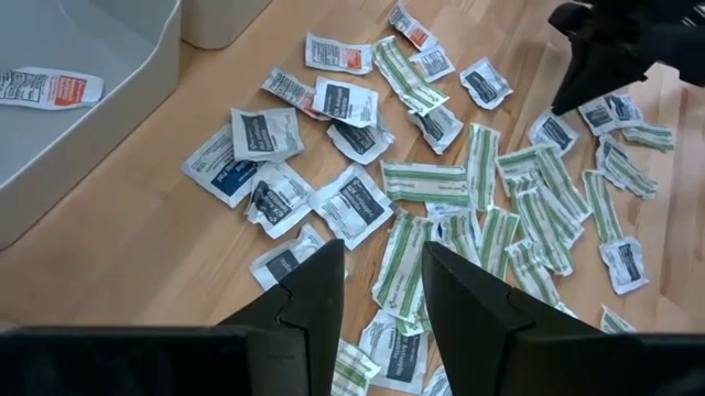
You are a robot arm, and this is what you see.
- Pick the nearer of the point at 133,102 and the point at 650,297.
= point at 133,102
- What depth would a depth sensor at the camera report for the point at 650,256 in inches? A rough figure will do.
= 15
- is the point at 635,283 closer than 9 in to the camera
Yes or no?
= no
